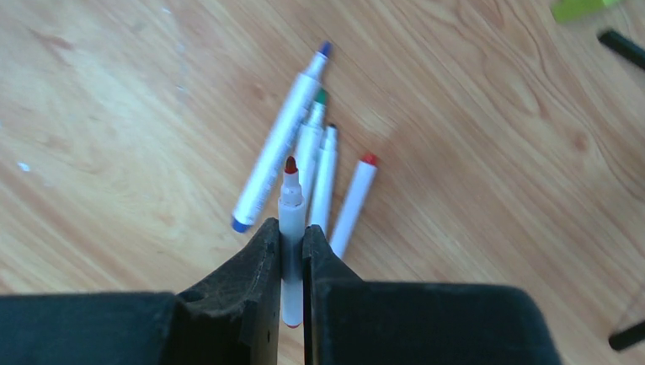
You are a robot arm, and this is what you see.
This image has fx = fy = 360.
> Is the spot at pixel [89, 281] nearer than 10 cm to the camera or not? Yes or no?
no
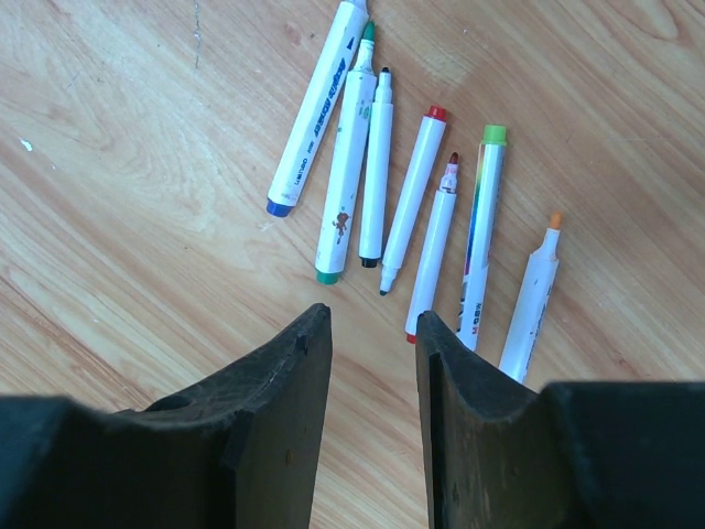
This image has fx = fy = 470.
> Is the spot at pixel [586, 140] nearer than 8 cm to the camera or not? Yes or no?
no
